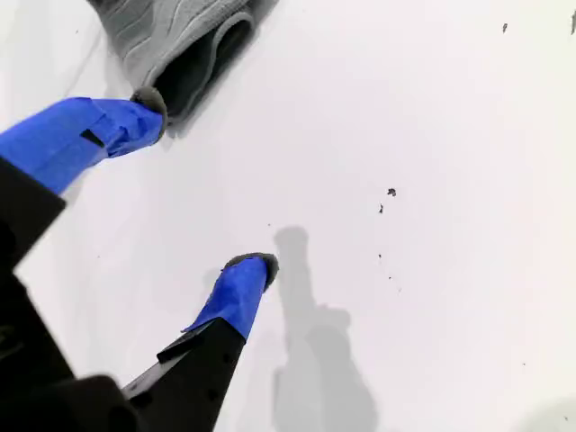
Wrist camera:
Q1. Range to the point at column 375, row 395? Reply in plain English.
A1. It's roughly 6.5 in from the lens.

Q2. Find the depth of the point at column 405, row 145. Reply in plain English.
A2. Roughly 6.6 in from the viewpoint.

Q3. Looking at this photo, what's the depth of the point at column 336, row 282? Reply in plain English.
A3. 7.1 in, roughly.

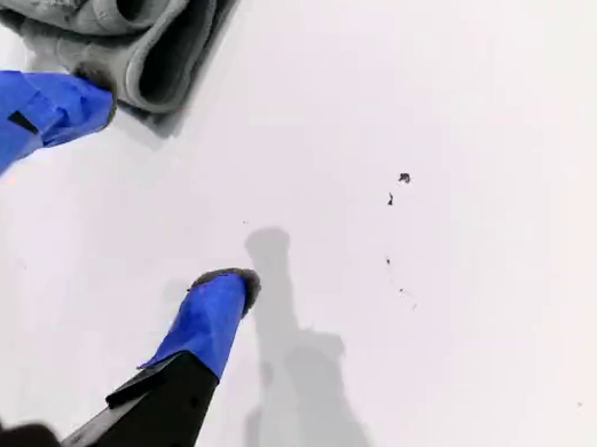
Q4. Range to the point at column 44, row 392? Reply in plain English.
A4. It's roughly 9.7 in from the lens.

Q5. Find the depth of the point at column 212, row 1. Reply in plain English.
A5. Roughly 7.7 in from the viewpoint.

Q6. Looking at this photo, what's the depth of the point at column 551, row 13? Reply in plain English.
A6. 5.8 in, roughly.

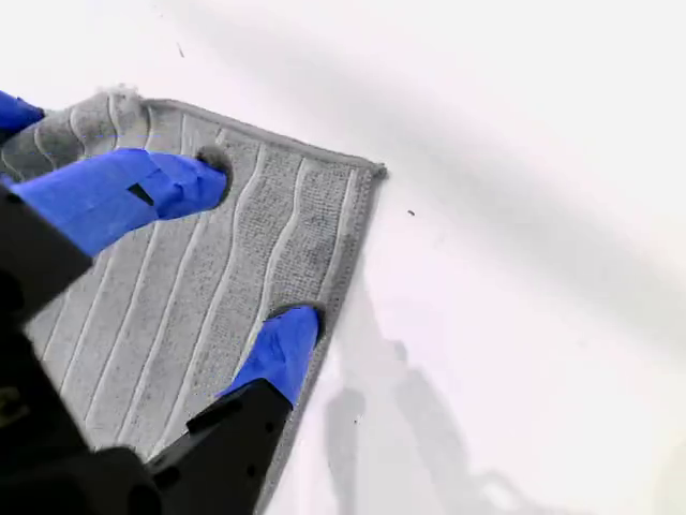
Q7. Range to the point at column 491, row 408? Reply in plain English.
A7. It's roughly 5.9 in from the lens.

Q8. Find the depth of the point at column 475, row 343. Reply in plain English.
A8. Roughly 6.1 in from the viewpoint.

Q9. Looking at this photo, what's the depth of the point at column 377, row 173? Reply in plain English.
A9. 6.7 in, roughly.

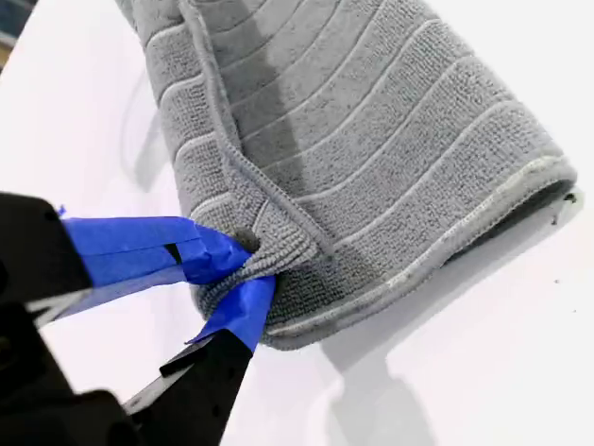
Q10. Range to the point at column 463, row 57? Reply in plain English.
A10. It's roughly 5.8 in from the lens.

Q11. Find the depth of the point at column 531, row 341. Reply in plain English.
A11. Roughly 5.5 in from the viewpoint.

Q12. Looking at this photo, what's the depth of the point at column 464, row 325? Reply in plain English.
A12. 6.0 in, roughly.

